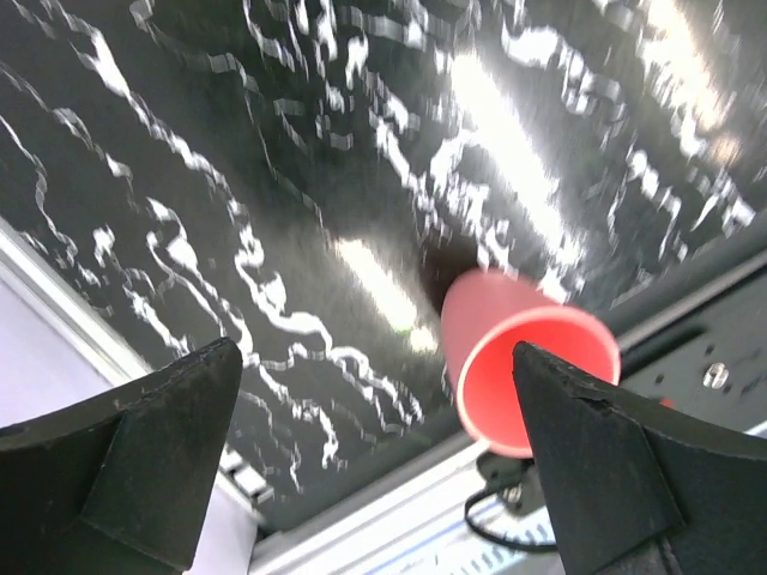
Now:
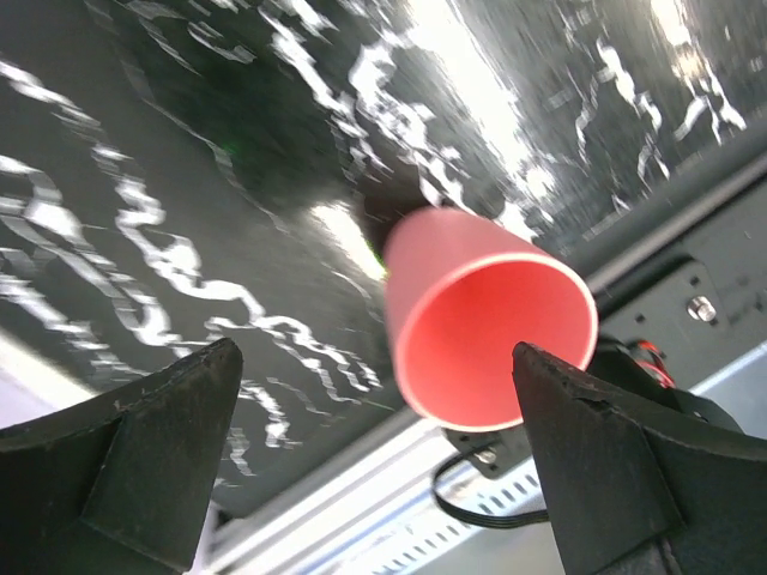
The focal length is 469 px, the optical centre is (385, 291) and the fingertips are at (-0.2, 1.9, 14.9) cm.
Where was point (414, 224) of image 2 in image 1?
[468, 282]
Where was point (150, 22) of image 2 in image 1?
[285, 114]
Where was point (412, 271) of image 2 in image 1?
[468, 319]
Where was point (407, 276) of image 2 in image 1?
[463, 323]
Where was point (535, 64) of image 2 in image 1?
[577, 162]
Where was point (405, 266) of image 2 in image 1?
[461, 315]
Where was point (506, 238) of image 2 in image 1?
[546, 298]
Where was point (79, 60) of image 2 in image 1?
[227, 137]
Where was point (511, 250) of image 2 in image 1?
[550, 307]
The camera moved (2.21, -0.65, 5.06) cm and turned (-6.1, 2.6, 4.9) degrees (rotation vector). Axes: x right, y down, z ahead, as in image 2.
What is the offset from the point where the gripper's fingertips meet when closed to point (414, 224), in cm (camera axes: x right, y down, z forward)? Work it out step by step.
In image 1: (468, 282)
Lens distortion: small
Corrected for the turn = (468, 282) rotated by (6.1, -2.6, -4.9) degrees = (444, 226)
Disparity in x = 444 - 414 = 30 px
Pixels from centre = 444 - 385 = 59 px
Depth = (focal length * move right - pixels from centre * move ahead) / disparity = (469 * 2.21 - 59 * 5.06) / 30 = (1036.49 - 298.54) / 30 = 737.95 / 30 = 24.6 cm
Right of the camera = (x - centre x) * depth / focal length = (414 - 385) * 24.6 / 469 = 1.5 cm
Down from the camera = (y - centre y) * depth / focal length = (224 - 291) * 24.6 / 469 = -3.5 cm
From the fingertips = (right, down, depth) - fingertips = (1.5, -3.5, 24.6) - (-0.2, 1.9, 14.9) = (1.7, -5.4, 9.7) cm
Between the fingers? no
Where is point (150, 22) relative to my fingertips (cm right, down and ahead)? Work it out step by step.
In image 1: (285, 114)
Lens distortion: small
Corrected for the turn = (285, 114) rotated by (6.1, -2.6, -4.9) degrees = (239, 63)
Disparity in x = 239 - 150 = 89 px
Pixels from centre = 239 - 385 = -146 px
Depth = (focal length * move right - pixels from centre * move ahead) / disparity = (469 * 2.21 - (-146) * 5.06) / 89 = (1036.49 - (-738.76)) / 89 = 1775.25 / 89 = 19.9 cm
Right of the camera ≈ -10.1 cm
Down from the camera ≈ -11.6 cm
From the fingertips = (right, down, depth) - fingertips = (-10.1, -11.6, 19.9) - (-0.2, 1.9, 14.9) = (-9.9, -13.5, 5.0) cm
Between the fingers? no
